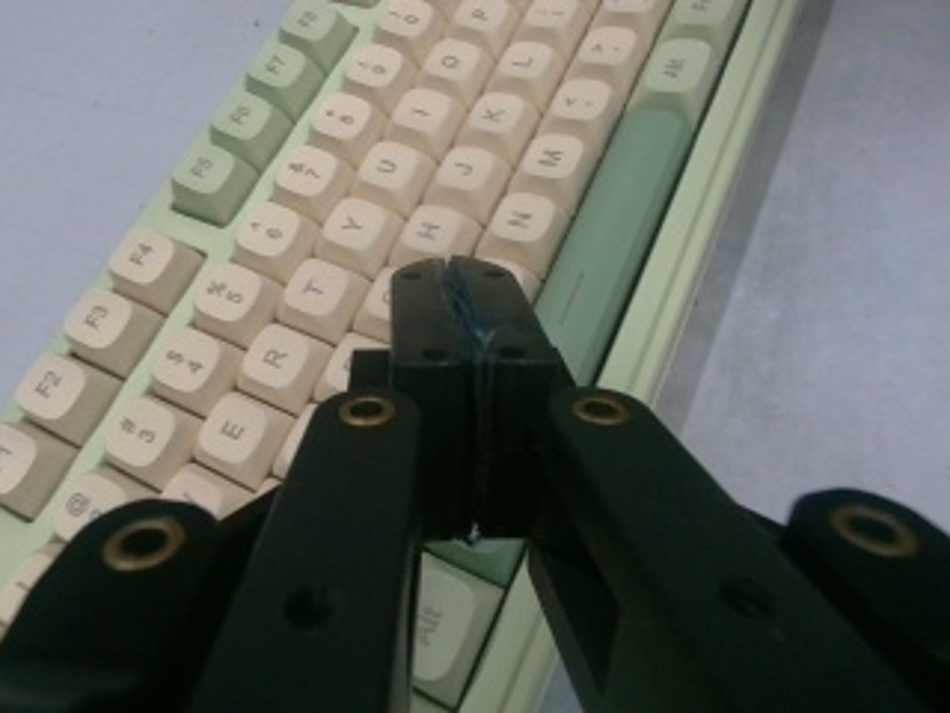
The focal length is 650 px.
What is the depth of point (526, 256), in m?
0.146
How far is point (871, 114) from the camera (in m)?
0.172
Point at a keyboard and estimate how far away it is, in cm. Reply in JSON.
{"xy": [515, 132], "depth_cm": 16.1}
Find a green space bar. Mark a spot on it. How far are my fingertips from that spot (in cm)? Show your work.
Where the fingertips would meet: at (441, 329), depth ≈ 10.8 cm
Green space bar: at (589, 286), depth ≈ 13.8 cm
Ahead = object depth - fingertip depth = 13.8 - 10.8 = 3.0 cm
Right of the fingertips ≈ 3.3 cm
Down from the fingertips ≈ -1.0 cm
Total distance = √(ahead² + right² + down²) = √(3.0² + 3.3² + (-1.0)²) = 4.6 cm
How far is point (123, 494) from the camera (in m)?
0.137
